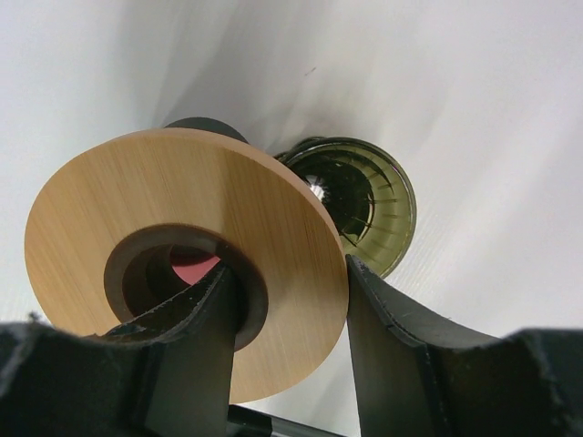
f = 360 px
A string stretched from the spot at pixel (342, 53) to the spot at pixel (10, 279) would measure 0.331 meters.
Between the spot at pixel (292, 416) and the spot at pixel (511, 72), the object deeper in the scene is the spot at pixel (292, 416).
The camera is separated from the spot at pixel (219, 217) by 0.123 meters.
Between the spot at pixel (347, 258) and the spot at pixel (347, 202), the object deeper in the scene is the spot at pixel (347, 202).
